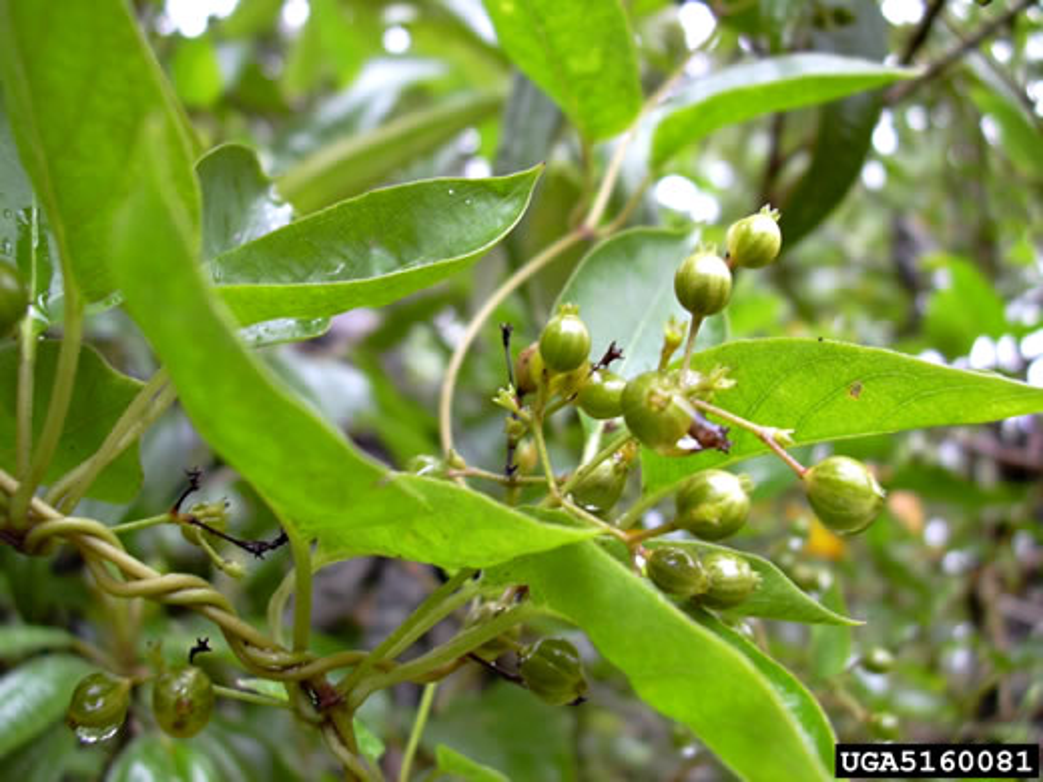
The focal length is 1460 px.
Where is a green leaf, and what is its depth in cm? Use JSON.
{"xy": [283, 420], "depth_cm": 10.0}
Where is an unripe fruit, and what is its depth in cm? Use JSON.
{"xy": [656, 412], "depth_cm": 11.8}
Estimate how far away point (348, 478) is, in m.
0.106
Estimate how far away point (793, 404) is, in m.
0.130
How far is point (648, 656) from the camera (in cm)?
11.2
